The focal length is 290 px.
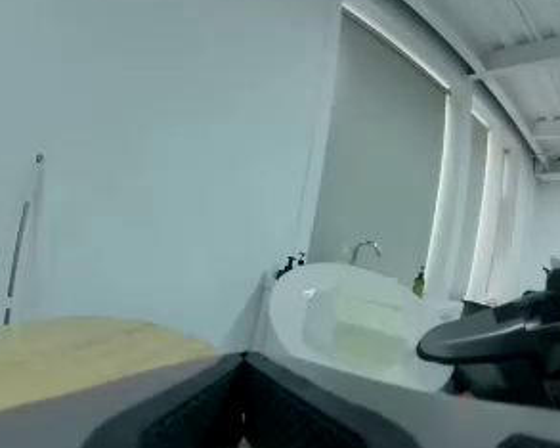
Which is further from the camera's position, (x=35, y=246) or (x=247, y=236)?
(x=247, y=236)

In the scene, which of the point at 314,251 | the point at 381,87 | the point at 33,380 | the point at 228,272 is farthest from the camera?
the point at 381,87

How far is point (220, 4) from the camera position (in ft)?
3.571

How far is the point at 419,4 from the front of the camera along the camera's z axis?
5.462 feet

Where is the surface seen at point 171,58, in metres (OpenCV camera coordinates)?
(-0.427, -0.671, 1.011)

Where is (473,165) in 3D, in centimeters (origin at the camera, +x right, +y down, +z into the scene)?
(204.6, -59.7, 277.7)

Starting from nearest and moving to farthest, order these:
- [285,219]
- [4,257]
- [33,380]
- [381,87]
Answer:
[33,380]
[4,257]
[285,219]
[381,87]

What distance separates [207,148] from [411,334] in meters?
1.083

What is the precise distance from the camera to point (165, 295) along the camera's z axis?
110.7cm

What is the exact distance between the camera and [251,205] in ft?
4.198

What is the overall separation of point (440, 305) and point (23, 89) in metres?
2.056

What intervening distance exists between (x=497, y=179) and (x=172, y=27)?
11.905 feet

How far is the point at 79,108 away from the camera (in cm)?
85.4

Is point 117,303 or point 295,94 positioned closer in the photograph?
point 117,303

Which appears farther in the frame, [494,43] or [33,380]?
[494,43]

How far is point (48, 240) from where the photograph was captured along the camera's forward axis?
846 millimetres

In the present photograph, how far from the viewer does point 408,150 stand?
2126mm

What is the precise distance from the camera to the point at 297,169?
1.396 metres

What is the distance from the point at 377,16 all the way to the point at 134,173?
1903mm

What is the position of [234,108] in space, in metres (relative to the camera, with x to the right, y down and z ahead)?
(-0.192, -0.503, 1.183)

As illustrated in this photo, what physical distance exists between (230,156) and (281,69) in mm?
516

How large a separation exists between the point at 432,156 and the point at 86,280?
2626 mm

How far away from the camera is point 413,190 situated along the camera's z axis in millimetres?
2211
